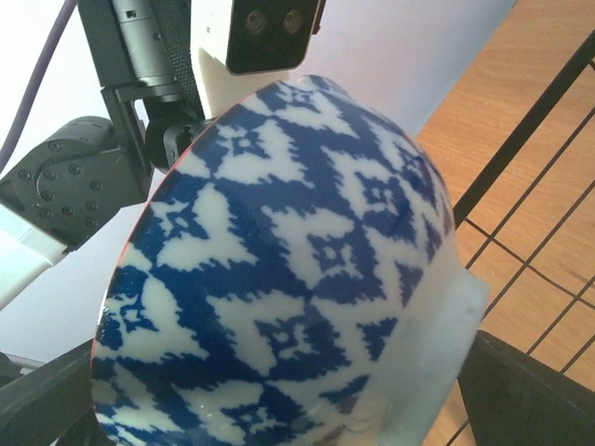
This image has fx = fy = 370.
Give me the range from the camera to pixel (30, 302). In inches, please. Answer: Around 24.4 in
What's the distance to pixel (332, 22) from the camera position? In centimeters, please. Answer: Around 55.0 cm
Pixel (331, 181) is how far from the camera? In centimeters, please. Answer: Around 6.4 cm
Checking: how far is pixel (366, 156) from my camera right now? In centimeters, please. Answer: Around 6.9 cm
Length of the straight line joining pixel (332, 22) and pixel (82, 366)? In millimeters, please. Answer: Around 588 mm
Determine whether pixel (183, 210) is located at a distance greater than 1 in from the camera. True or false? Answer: True
